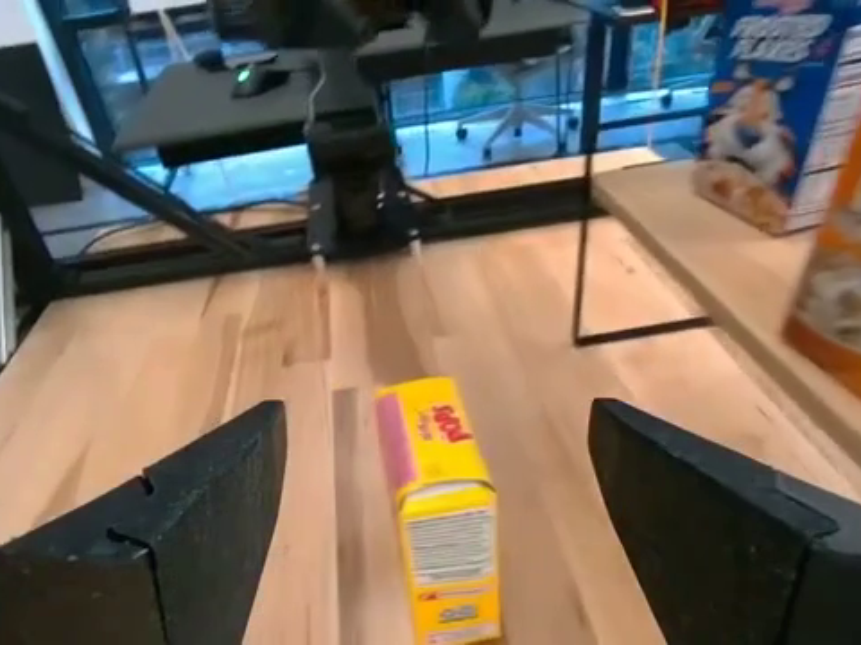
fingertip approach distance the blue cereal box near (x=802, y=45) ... 0.196 metres
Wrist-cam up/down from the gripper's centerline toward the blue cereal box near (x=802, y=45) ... Up
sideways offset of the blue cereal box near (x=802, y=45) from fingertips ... Right by 0.178 metres
